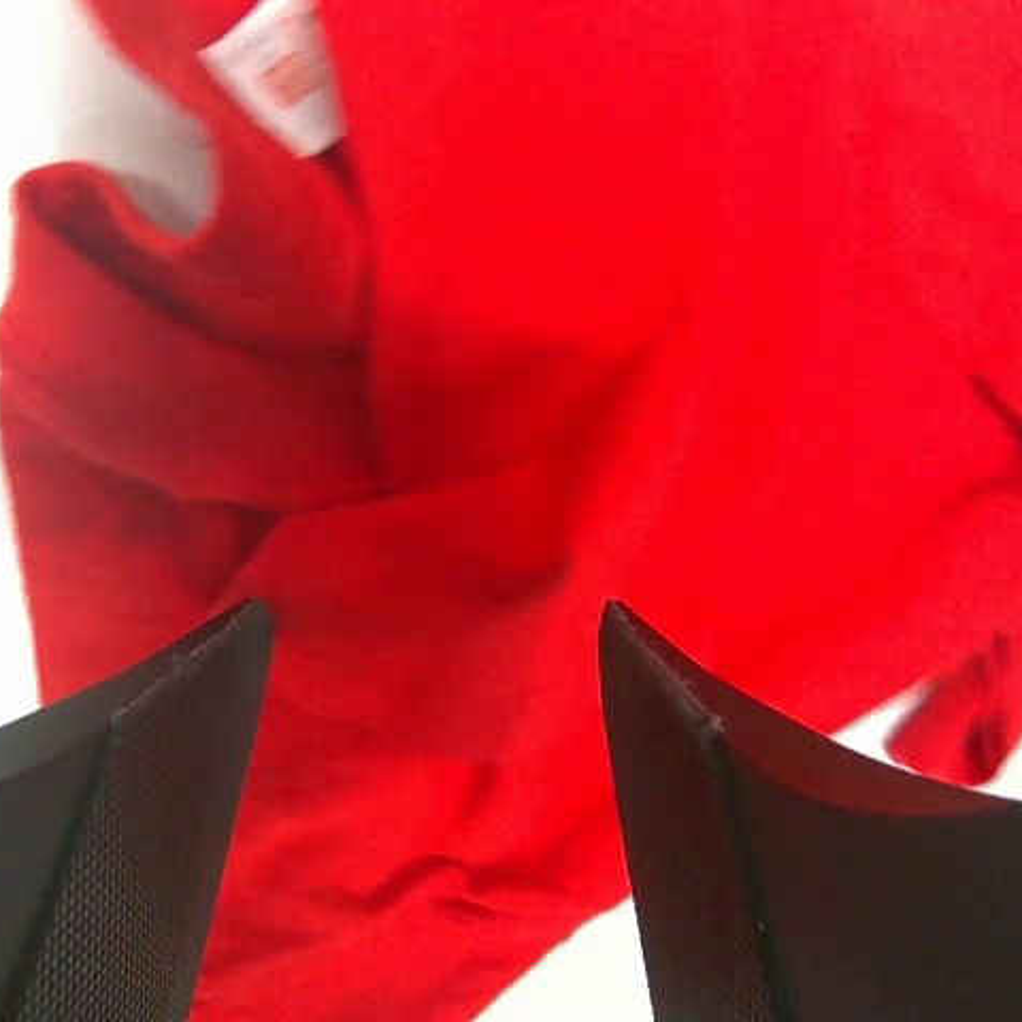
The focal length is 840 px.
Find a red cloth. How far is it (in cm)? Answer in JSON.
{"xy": [720, 314], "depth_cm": 18.1}
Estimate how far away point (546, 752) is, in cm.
20.2
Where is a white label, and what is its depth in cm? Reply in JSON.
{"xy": [271, 58], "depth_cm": 13.2}
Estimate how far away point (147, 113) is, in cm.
13.7
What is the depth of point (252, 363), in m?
0.149
